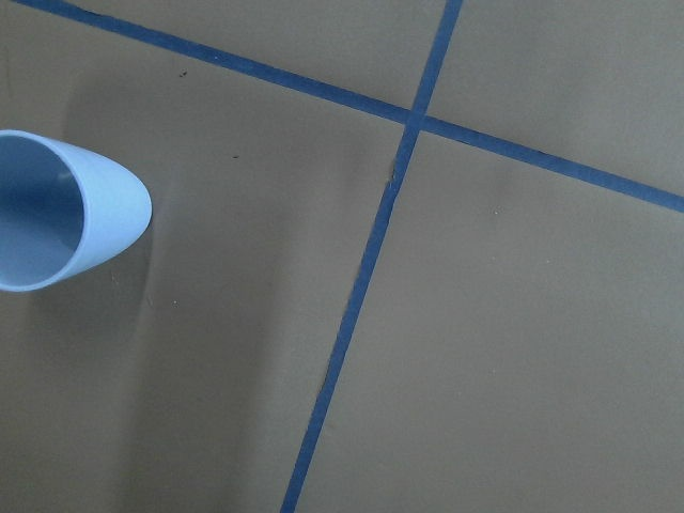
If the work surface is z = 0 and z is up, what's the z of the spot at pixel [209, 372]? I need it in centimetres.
Its height is 0.0 cm.
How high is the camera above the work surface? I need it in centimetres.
It's 34.0 cm up.
